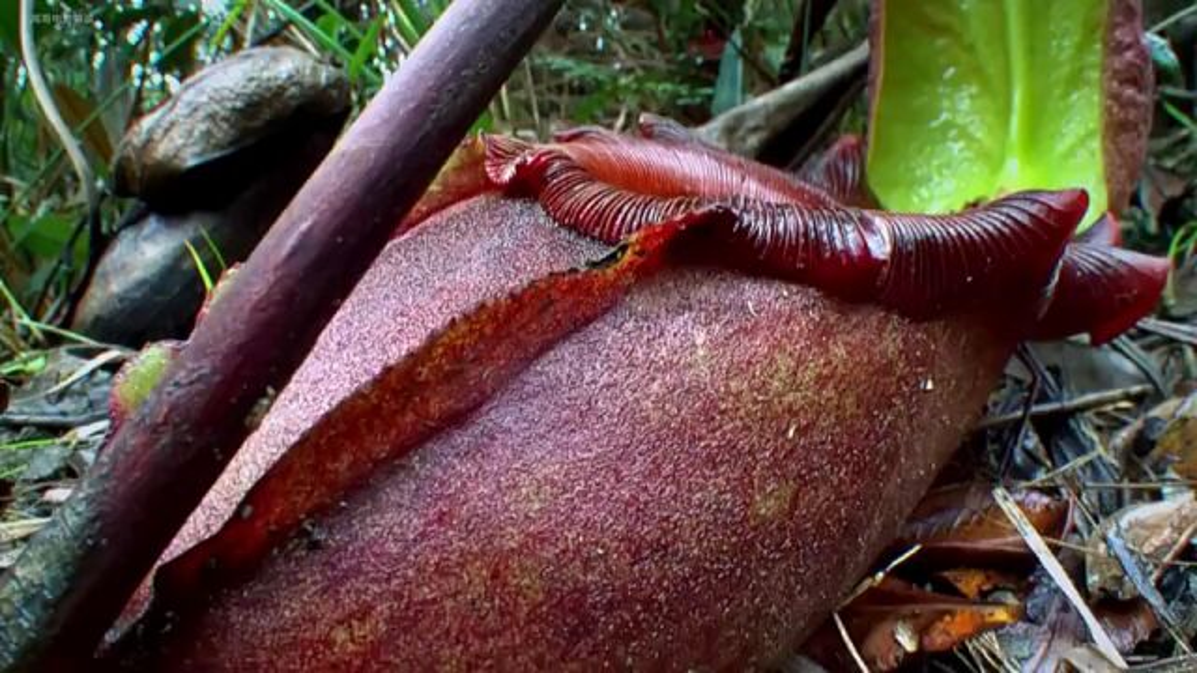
Prompt: Give me the direct distance from the dark brown object located at [229, 128] to the twig located at [778, 105].
Response: About 24.1 centimetres.

Prompt: Give me the direct distance from the surface at [322, 217] to the surface at [754, 10].
Response: About 53.6 centimetres.

Prompt: Give me the direct distance from the surface at [696, 255] to the surface at [653, 178].
Response: About 5.2 centimetres.

Prompt: Camera distance of the twig located at [778, 105]?
Response: I'd say 73.8 centimetres.

Prompt: Roughly how much farther back than the surface at [696, 255] is the dark brown object located at [229, 128]?
Response: The dark brown object located at [229, 128] is 18.1 centimetres farther back.

